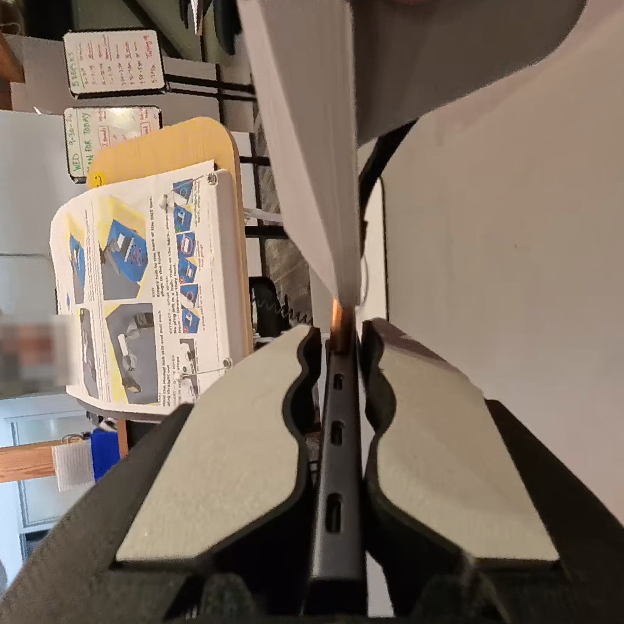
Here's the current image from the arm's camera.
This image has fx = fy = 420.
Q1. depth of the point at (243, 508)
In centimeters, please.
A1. 6.7cm

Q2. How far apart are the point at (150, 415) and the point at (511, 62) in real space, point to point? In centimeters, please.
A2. 53.6cm

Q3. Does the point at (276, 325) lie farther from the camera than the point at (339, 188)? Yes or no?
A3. yes

